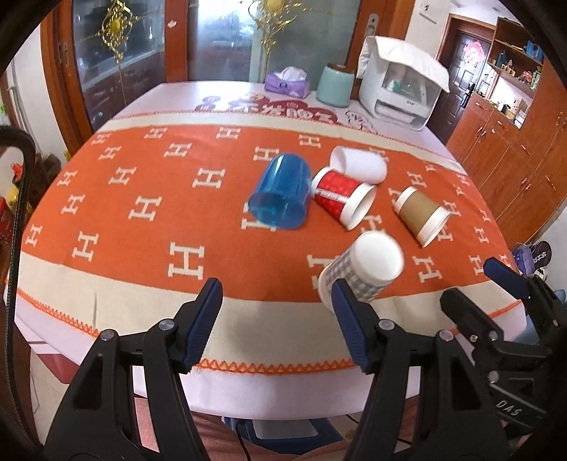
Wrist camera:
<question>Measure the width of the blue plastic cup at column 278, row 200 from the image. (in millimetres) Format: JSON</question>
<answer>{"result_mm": 69}</answer>
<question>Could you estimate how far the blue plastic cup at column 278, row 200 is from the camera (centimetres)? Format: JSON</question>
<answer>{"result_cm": 27.7}</answer>
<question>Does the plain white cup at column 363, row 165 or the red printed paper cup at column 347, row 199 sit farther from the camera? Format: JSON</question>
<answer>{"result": "plain white cup"}</answer>
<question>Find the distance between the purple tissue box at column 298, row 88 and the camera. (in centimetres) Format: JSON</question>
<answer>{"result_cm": 62.0}</answer>
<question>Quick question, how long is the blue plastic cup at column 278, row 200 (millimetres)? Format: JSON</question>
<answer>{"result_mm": 110}</answer>
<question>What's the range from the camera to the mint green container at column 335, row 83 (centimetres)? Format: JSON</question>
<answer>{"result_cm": 57.9}</answer>
